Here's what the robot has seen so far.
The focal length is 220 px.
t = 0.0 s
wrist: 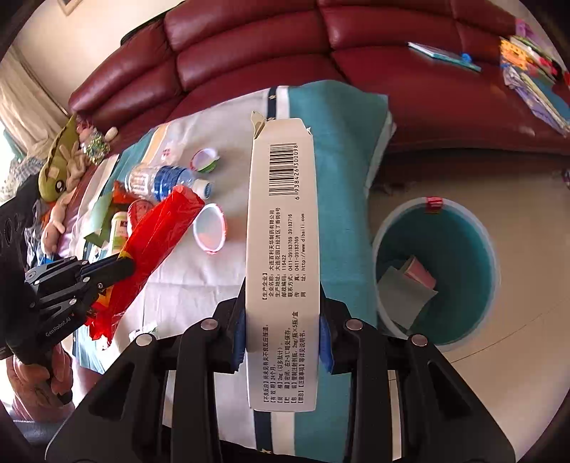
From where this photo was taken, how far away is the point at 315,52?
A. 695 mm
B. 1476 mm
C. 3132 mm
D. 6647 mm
A
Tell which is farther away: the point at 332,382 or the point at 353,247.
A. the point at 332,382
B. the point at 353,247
B
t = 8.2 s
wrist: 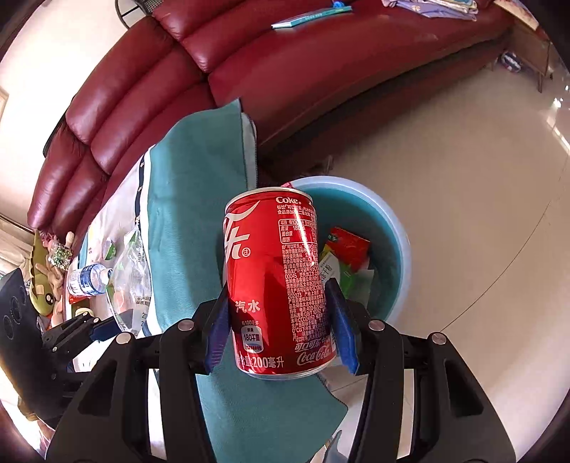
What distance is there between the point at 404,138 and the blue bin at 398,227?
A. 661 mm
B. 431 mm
A
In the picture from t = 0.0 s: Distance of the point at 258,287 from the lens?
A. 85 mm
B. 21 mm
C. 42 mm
A
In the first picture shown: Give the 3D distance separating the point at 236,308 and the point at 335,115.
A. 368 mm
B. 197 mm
A
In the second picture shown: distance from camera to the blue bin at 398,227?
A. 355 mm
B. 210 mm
B
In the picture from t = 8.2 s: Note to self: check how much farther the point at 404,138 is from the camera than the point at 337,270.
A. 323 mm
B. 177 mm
A
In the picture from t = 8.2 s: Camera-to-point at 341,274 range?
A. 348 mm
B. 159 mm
A
